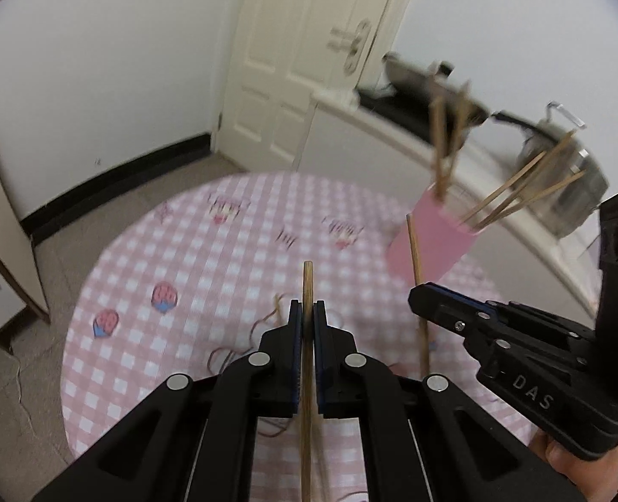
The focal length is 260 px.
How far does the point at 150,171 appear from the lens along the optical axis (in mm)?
1308

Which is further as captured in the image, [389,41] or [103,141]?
[103,141]

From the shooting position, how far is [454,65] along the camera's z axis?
0.625m

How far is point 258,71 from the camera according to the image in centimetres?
109.6

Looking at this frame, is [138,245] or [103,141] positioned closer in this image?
[138,245]

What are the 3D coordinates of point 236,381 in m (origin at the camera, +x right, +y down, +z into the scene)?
(-0.021, 0.037, 0.067)

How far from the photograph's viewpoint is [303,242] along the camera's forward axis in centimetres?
30.4

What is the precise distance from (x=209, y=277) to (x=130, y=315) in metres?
0.086

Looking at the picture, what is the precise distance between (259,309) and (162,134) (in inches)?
58.82

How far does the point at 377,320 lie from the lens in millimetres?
259

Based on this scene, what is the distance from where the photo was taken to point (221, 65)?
1.182 meters

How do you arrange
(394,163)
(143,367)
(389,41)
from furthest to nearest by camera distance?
(389,41), (394,163), (143,367)

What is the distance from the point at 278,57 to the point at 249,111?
0.365 m

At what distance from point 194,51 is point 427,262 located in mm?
1514

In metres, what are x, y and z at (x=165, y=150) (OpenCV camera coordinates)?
(-0.867, -0.599, 1.340)

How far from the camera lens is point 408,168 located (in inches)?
19.26

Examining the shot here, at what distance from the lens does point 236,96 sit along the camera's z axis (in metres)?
1.265

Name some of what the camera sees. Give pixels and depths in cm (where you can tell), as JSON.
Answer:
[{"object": "white counter", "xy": [391, 142], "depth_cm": 48.2}, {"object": "wooden chopstick", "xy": [307, 279]}, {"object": "pink checked tablecloth", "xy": [178, 279], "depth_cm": 23.0}, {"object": "white door", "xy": [297, 65], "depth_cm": 97.1}]
